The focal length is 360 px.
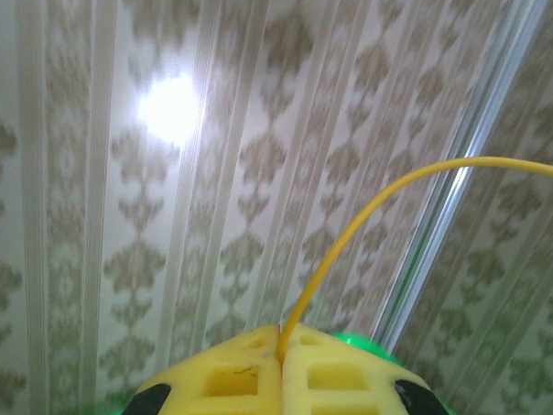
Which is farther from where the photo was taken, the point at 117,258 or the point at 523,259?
the point at 523,259

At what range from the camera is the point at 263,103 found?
0.407m

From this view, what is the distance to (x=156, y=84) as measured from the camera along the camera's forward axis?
0.335 m

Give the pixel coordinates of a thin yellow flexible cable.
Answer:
(347, 239)

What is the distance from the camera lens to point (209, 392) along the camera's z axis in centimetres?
6.9

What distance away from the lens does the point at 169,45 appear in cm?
32.7

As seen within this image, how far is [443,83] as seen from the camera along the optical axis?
1.887 ft

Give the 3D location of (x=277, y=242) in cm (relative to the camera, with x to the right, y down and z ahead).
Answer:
(0.2, 5.0, 51.6)

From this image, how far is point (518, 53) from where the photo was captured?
1.934 ft

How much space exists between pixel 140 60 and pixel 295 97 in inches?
7.14

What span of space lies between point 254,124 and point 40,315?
0.305 m

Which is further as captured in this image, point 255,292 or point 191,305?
point 255,292

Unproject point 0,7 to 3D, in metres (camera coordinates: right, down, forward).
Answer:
(-0.198, -0.143, 0.255)

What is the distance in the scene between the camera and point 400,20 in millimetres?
468

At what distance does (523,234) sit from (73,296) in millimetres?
677

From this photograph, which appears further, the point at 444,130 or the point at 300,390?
the point at 444,130

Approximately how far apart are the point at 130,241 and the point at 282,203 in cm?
20.1

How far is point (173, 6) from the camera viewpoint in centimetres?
31.5
